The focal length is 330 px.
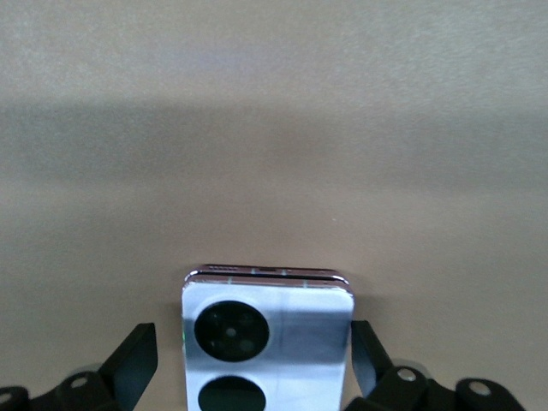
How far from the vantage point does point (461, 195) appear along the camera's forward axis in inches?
5.43

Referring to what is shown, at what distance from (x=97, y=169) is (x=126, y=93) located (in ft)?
0.112

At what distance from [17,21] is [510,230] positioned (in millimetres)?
213

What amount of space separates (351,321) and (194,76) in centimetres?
12.0

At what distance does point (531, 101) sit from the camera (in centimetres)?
12.6

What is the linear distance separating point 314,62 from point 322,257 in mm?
81

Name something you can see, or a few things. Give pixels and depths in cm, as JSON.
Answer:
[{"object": "lavender phone", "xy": [282, 334], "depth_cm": 14.1}]

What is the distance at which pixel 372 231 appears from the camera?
14.3cm

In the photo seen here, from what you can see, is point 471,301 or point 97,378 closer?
point 97,378

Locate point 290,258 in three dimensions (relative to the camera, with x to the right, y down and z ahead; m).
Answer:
(0.007, 0.023, 0.148)

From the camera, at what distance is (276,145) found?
133 millimetres

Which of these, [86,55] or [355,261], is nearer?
[86,55]

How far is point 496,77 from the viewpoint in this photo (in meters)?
0.124

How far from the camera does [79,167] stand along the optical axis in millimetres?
137

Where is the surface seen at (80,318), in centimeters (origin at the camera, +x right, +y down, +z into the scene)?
(-9.5, 5.4, 15.9)

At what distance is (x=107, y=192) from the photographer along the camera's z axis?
14.0 centimetres

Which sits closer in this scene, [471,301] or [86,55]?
[86,55]

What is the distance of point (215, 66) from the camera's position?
0.408 feet
